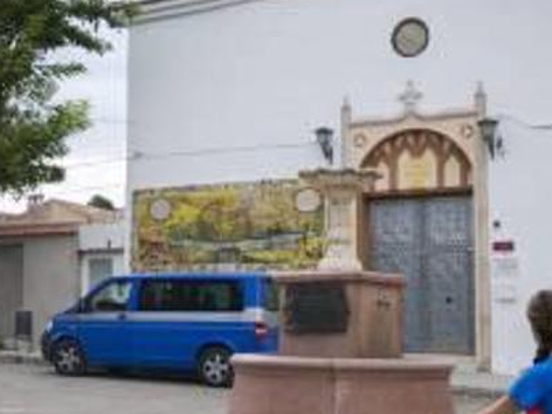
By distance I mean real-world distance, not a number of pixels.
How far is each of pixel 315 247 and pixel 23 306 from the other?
402 inches

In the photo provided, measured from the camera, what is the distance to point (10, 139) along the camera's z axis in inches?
939

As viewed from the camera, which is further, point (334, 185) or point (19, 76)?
point (19, 76)

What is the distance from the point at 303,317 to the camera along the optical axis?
10109 mm

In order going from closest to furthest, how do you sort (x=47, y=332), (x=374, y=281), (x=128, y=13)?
(x=374, y=281) → (x=47, y=332) → (x=128, y=13)

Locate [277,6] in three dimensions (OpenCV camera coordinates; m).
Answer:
(0.03, -4.09, 22.69)

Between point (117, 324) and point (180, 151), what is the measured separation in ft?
18.9

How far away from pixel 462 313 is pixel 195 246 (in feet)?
19.4

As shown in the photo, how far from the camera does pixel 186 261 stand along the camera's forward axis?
23.1m

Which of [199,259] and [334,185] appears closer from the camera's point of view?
[334,185]

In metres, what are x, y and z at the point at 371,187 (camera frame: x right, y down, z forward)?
(1.83, -0.38, 21.09)

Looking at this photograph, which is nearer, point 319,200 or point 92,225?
point 319,200

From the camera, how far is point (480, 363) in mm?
19672

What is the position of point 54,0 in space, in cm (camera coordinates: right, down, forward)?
(-484, -450, 2448)

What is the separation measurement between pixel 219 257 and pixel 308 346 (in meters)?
12.7

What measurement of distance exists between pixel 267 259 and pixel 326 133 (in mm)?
2765

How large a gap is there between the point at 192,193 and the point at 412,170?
486 centimetres

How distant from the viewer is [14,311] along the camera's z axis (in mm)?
28533

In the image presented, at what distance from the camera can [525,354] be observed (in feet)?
63.9

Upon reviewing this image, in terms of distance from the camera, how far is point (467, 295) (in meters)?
20.3

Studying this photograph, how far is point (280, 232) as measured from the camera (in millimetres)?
21878

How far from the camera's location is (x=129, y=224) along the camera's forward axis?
2417cm

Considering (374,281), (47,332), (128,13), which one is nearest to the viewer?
(374,281)
